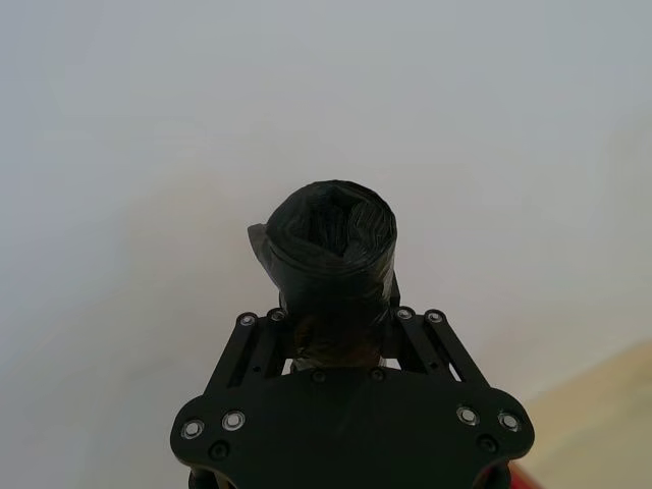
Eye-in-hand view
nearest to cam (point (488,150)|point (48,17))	point (48,17)
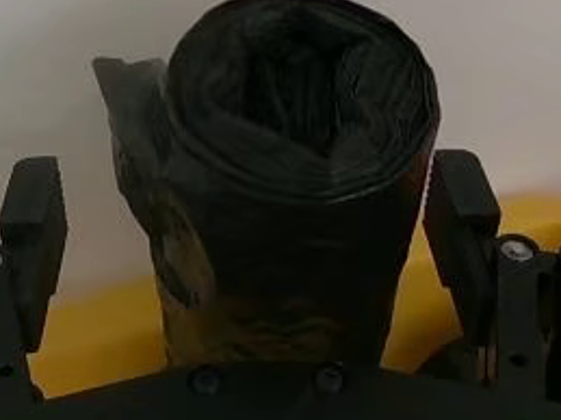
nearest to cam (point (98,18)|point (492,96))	point (98,18)
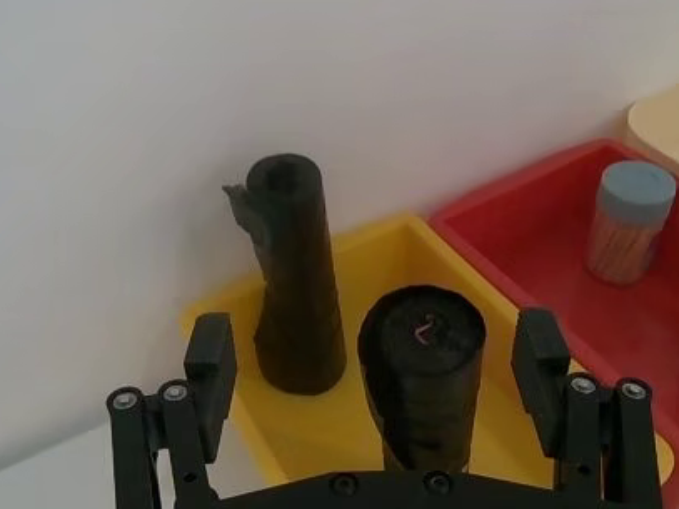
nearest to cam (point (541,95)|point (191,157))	point (191,157)
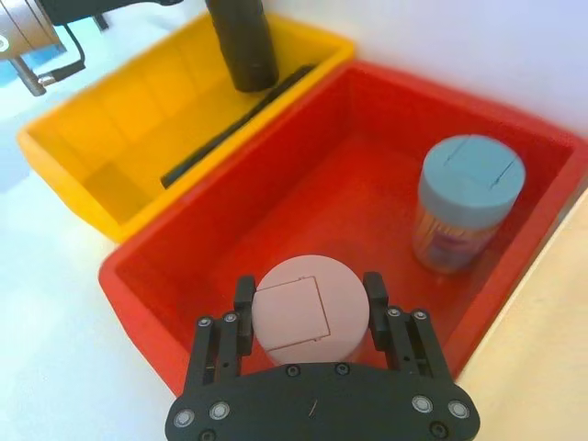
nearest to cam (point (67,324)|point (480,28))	point (480,28)
